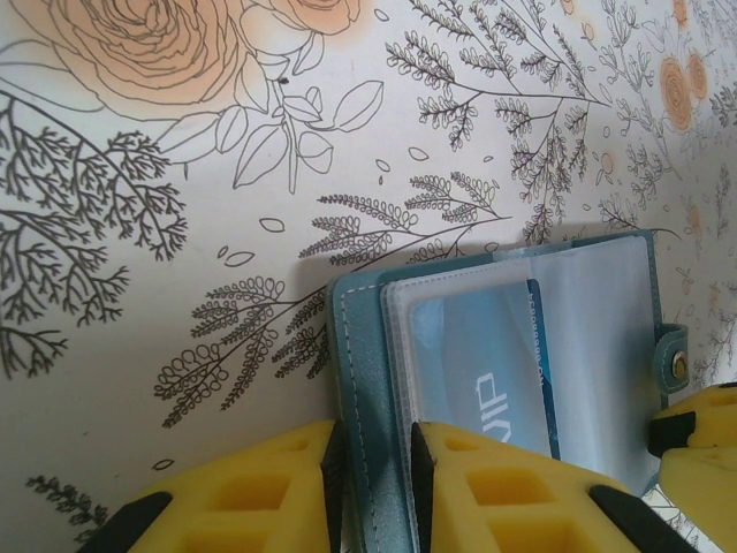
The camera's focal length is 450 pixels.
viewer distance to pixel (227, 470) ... 2.8 inches
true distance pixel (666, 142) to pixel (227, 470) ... 9.8 inches
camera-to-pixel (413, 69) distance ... 4.8 inches
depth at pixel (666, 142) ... 8.8 inches
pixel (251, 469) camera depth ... 2.8 inches
